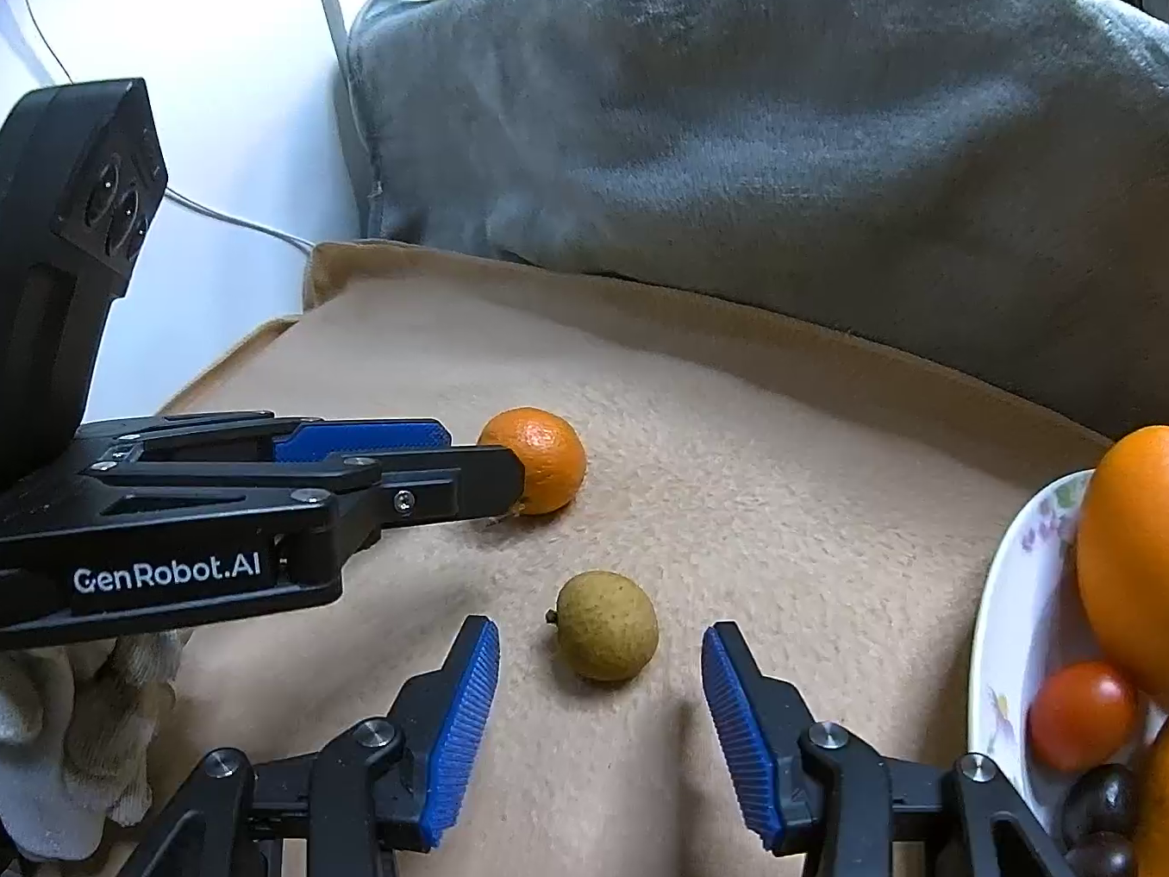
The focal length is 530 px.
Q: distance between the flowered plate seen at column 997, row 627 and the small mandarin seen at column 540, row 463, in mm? 139
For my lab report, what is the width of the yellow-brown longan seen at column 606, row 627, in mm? 26
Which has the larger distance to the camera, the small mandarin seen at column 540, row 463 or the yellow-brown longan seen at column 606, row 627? small mandarin
